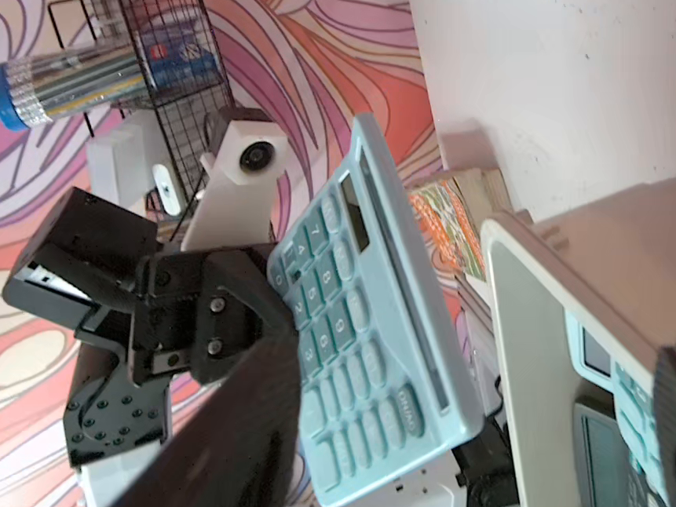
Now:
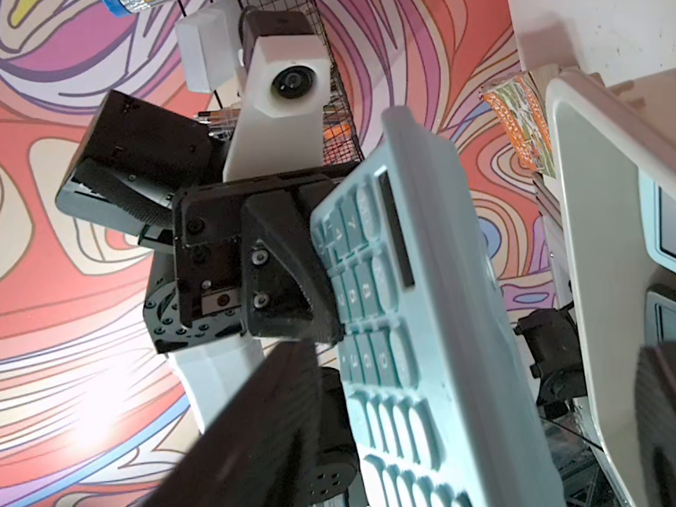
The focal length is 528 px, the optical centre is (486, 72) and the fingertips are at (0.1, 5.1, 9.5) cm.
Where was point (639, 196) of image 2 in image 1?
[565, 319]
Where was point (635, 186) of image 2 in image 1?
[562, 314]
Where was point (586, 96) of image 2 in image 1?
[517, 239]
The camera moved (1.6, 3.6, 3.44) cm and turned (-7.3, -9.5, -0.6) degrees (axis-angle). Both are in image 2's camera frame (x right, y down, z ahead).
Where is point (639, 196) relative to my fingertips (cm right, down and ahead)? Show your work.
Same point in image 1: (565, 319)
Lens distortion: small, but non-square pixels can throw off triangulation
Depth ≈ 31.4 cm
Right of the camera ≈ 9.1 cm
Down from the camera ≈ 6.9 cm
From the fingertips = (right, down, depth) - fingertips = (9.1, 6.9, 31.4) - (0.1, 5.1, 9.5) = (9.0, 1.8, 21.9) cm
If I closed now, would that point be between the fingertips? no
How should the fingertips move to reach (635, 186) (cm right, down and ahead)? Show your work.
Same point in image 1: (562, 314)
Lens distortion: small, but non-square pixels can throw off triangulation
Depth ≈ 31.1 cm
Right of the camera ≈ 8.8 cm
Down from the camera ≈ 6.3 cm
From the fingertips = (right, down, depth) - fingertips = (8.8, 6.3, 31.1) - (0.1, 5.1, 9.5) = (8.7, 1.2, 21.6) cm
If I closed now, would that point be between the fingertips? no
